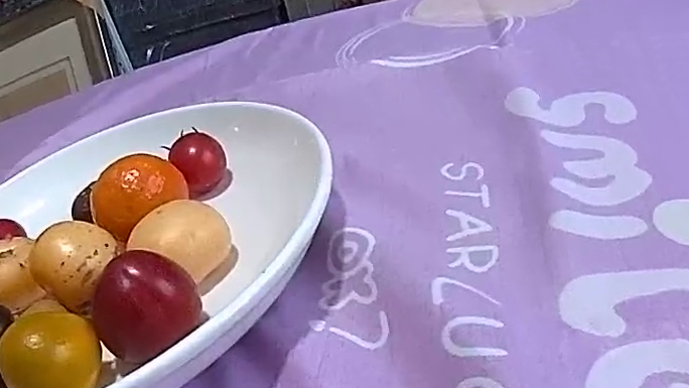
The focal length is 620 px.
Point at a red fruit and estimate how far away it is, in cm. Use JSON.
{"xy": [147, 303], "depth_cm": 21.3}
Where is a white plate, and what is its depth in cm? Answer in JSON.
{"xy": [276, 189], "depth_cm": 29.5}
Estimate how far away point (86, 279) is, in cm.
24.2
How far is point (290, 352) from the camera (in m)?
0.22
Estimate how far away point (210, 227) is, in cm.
25.6
